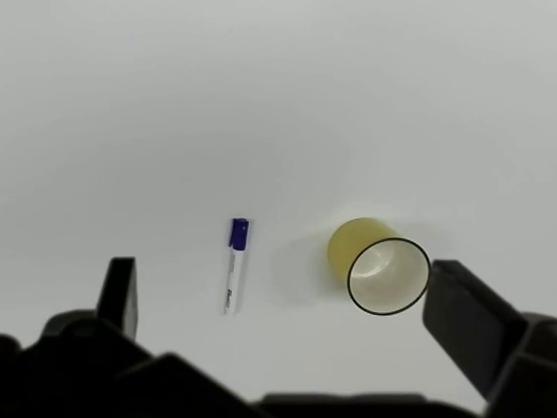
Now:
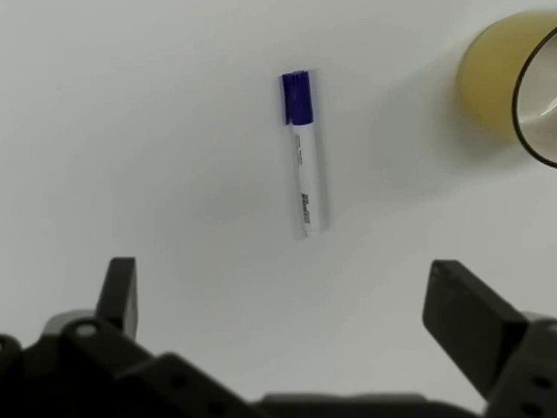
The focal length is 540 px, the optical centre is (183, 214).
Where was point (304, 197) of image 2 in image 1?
[229, 291]
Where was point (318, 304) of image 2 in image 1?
[220, 359]
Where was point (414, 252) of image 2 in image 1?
[284, 338]
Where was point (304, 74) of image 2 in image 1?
[246, 221]
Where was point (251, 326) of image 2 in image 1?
hidden
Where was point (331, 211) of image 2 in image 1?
[241, 303]
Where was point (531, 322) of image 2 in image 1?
on the gripper
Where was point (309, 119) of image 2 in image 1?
[242, 247]
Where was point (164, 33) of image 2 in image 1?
[171, 180]
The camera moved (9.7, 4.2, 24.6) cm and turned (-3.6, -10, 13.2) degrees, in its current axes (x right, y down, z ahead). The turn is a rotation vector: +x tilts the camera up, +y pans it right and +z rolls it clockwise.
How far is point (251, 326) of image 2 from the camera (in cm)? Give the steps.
Match in image 1: hidden, so can't triangulate
Depth by eye ~ 48.8 cm
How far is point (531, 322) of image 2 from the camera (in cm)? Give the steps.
Match in image 1: it moves with the camera, so can't triangulate
Depth by eye ~ 12.0 cm
